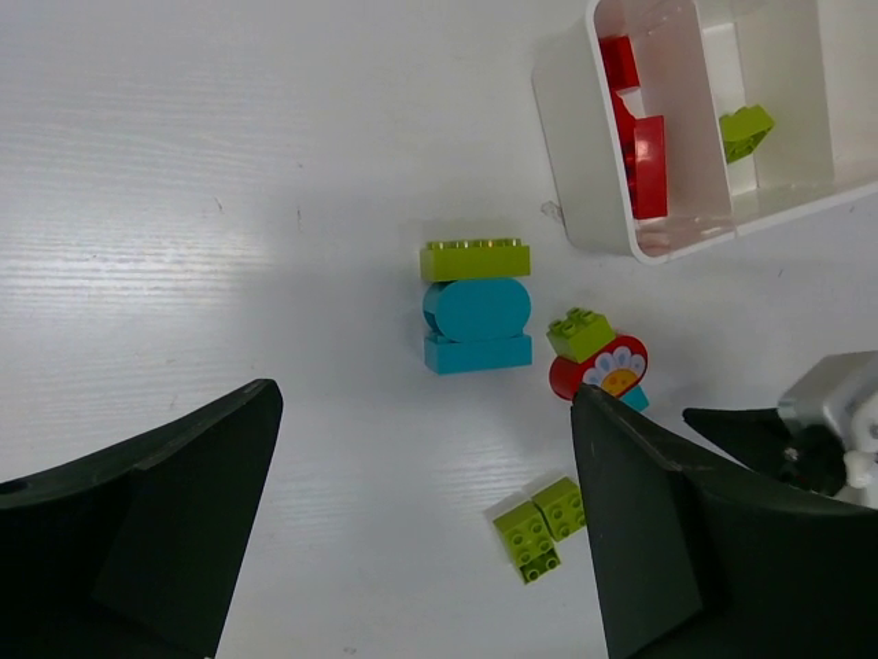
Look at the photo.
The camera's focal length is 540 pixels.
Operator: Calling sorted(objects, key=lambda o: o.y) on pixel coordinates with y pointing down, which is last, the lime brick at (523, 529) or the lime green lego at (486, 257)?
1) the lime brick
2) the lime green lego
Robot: 1
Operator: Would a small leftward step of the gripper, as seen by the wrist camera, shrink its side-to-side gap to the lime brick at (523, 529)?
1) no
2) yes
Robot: 1
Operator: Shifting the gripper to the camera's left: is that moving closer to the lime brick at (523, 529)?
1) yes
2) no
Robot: 2
